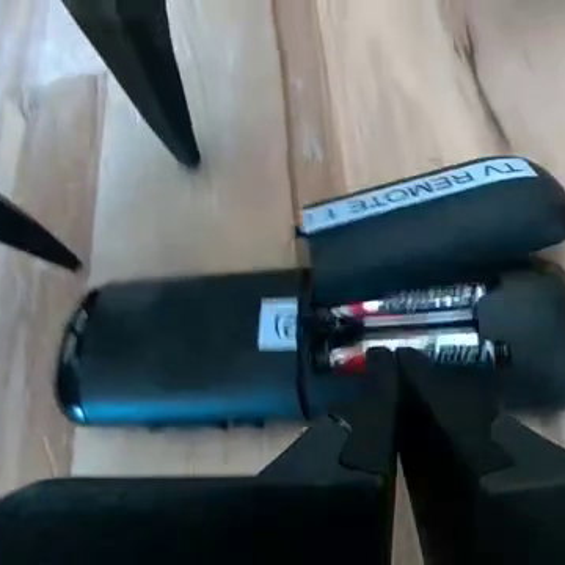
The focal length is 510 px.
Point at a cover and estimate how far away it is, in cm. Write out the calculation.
Location: (435, 207)
Edges: (424, 175), (453, 281)
Size in the image = sqrt((453 - 424)^2 + (281 - 175)^2) = 110 px
Real size: about 2.9 cm
Distance = focal length * real size / size in the image = 510 * 2.9 / 110 = 13.4 cm
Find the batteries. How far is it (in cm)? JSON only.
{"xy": [444, 341], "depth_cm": 12.2}
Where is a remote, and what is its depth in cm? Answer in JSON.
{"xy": [324, 357], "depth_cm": 12.5}
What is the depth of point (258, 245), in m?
0.160
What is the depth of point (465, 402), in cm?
7.7
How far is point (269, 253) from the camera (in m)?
0.158
